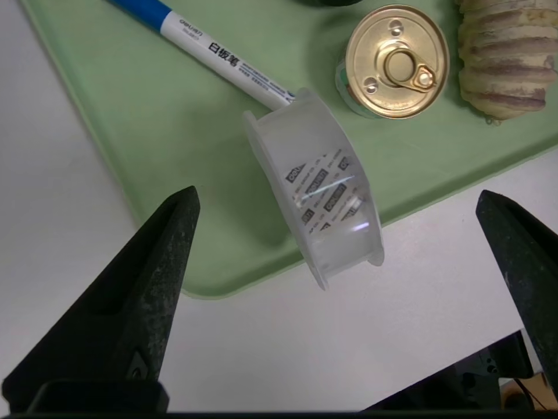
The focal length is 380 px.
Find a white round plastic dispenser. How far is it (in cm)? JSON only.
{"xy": [301, 149], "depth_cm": 16.5}
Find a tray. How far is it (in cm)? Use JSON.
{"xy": [160, 108], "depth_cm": 23.7}
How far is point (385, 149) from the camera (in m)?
0.27
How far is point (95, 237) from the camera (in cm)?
24.4
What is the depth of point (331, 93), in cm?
25.6
